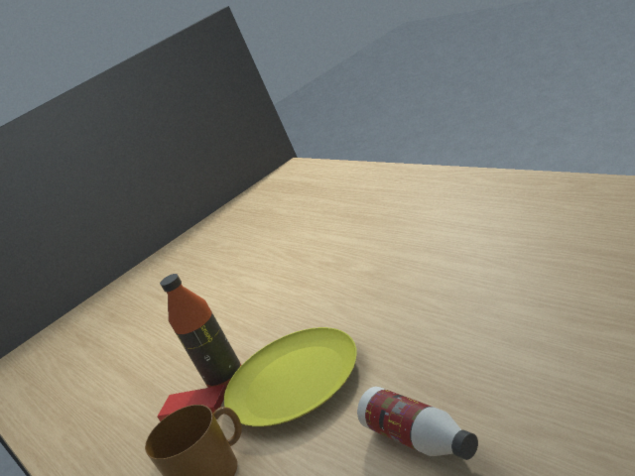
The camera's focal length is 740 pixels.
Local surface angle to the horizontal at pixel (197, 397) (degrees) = 0
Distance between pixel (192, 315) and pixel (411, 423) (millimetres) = 404
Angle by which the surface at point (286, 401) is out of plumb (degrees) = 90
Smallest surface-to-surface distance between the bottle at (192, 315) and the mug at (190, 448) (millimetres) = 135
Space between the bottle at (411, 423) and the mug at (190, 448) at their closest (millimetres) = 177
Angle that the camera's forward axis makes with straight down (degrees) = 66
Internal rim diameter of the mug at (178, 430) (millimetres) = 95
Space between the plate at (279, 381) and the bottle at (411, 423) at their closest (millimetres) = 85
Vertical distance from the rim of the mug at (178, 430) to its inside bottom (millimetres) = 83
